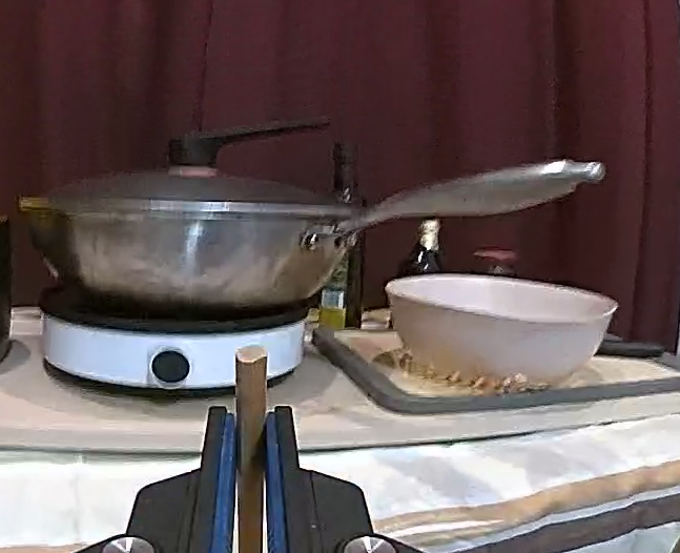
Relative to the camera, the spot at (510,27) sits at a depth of thirty-nine inches.
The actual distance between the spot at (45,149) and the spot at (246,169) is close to eleven inches.
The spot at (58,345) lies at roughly twenty-one inches from the camera.
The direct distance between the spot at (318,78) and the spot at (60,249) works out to twenty-one inches.
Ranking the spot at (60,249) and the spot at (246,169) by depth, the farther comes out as the spot at (246,169).
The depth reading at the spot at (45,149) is thirty-two inches.
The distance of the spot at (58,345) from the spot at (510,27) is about thirty-four inches.
